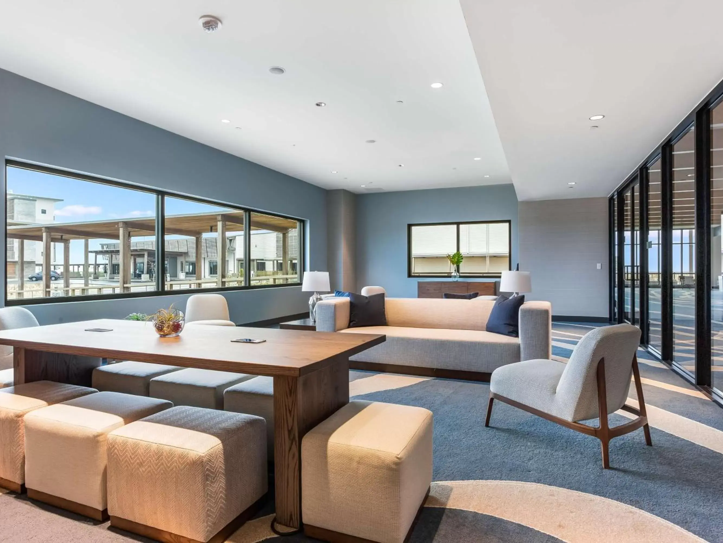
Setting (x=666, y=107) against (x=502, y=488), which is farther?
(x=666, y=107)

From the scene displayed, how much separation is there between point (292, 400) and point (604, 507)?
4.60ft

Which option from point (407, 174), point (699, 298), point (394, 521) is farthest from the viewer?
point (407, 174)

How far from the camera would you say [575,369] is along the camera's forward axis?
231cm

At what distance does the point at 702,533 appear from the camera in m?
1.69

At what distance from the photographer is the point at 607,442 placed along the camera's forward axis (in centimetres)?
225

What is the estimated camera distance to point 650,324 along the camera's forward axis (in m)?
5.34

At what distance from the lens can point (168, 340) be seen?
2.19 meters

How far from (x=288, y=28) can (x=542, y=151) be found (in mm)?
3349

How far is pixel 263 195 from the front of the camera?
25.2 feet

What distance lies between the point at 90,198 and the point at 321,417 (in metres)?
4.53

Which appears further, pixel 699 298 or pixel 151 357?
pixel 699 298

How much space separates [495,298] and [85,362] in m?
4.05

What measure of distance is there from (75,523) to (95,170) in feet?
13.4

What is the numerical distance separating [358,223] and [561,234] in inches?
172

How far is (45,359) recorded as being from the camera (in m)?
2.49

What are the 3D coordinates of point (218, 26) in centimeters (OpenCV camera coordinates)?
(-103, -176, 319)

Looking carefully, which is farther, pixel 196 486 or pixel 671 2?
pixel 671 2

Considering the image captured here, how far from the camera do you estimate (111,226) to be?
209 inches

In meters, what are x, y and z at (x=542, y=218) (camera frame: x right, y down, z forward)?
(3.54, -1.04, 8.63)

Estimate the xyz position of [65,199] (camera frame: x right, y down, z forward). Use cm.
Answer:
(-319, -77, 477)

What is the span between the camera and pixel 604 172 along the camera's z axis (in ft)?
20.6

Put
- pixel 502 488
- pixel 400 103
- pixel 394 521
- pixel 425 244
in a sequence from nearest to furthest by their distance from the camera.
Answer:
pixel 394 521, pixel 502 488, pixel 400 103, pixel 425 244
